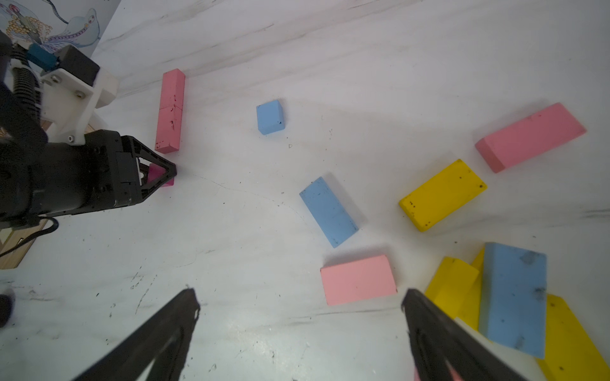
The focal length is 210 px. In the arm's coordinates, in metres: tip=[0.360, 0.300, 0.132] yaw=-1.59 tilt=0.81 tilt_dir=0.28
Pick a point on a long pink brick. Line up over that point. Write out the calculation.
Long pink brick: pixel (529, 137)
Where the gripper would land: (332, 279)
Gap right in the picture ≈ 0.164 m
Gap up in the picture ≈ 0.107 m
Picture right, in the arm's axes = (cos(yaw), sin(yaw)) = (cos(-1.59), sin(-1.59)) = (-0.019, -1.000)
Picture up, in the arm's axes = (-sin(yaw), cos(yaw)) = (1.000, -0.019)
Move = gap right × picture right + gap up × picture up = 0.164 × (-0.019, -1.000) + 0.107 × (1.000, -0.019) = (0.104, -0.166) m
Goal = tip + move = (0.360, 0.300) + (0.104, -0.166) = (0.464, 0.134) m
Length of the move = √(0.104² + (-0.166)²) = 0.196 m
Lined up to begin with (within 0.02 m)? 0.196 ≥ 0.02, so no
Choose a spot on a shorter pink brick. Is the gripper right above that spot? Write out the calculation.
Shorter pink brick: pixel (357, 280)
Where the gripper would land: (332, 279)
Gap right in the picture ≈ 0.022 m
Gap up in the picture ≈ 0.000 m
Picture right, in the arm's axes = (cos(yaw), sin(yaw)) = (cos(-1.59), sin(-1.59)) = (-0.019, -1.000)
Picture up, in the arm's axes = (-sin(yaw), cos(yaw)) = (1.000, -0.019)
Move = gap right × picture right + gap up × picture up = 0.022 × (-0.019, -1.000) + 0.000 × (1.000, -0.019) = (0.000, -0.022) m
Goal = tip + move = (0.360, 0.300) + (0.000, -0.022) = (0.360, 0.278) m
Length of the move = √(0.000² + (-0.022)²) = 0.022 m
Lined up (within 0.02 m)? 0.022 ≥ 0.02, so no
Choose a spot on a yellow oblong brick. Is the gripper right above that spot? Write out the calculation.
Yellow oblong brick: pixel (442, 194)
Where the gripper would land: (332, 279)
Gap right in the picture ≈ 0.096 m
Gap up in the picture ≈ 0.067 m
Picture right, in the arm's axes = (cos(yaw), sin(yaw)) = (cos(-1.59), sin(-1.59)) = (-0.019, -1.000)
Picture up, in the arm's axes = (-sin(yaw), cos(yaw)) = (1.000, -0.019)
Move = gap right × picture right + gap up × picture up = 0.096 × (-0.019, -1.000) + 0.067 × (1.000, -0.019) = (0.065, -0.097) m
Goal = tip + move = (0.360, 0.300) + (0.065, -0.097) = (0.425, 0.203) m
Length of the move = √(0.065² + (-0.097)²) = 0.117 m
Lined up (within 0.02 m)? 0.117 ≥ 0.02, so no
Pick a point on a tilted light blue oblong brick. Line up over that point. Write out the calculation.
Tilted light blue oblong brick: pixel (513, 297)
Where the gripper would land: (332, 279)
Gap right in the picture ≈ 0.122 m
Gap up in the picture ≈ -0.004 m
Picture right, in the arm's axes = (cos(yaw), sin(yaw)) = (cos(-1.59), sin(-1.59)) = (-0.019, -1.000)
Picture up, in the arm's axes = (-sin(yaw), cos(yaw)) = (1.000, -0.019)
Move = gap right × picture right + gap up × picture up = 0.122 × (-0.019, -1.000) + (-0.004) × (1.000, -0.019) = (-0.006, -0.122) m
Goal = tip + move = (0.360, 0.300) + (-0.006, -0.122) = (0.354, 0.178) m
Length of the move = √((-0.006)² + (-0.122)²) = 0.122 m
Lined up to begin with (within 0.02 m)? 0.122 ≥ 0.02, so no
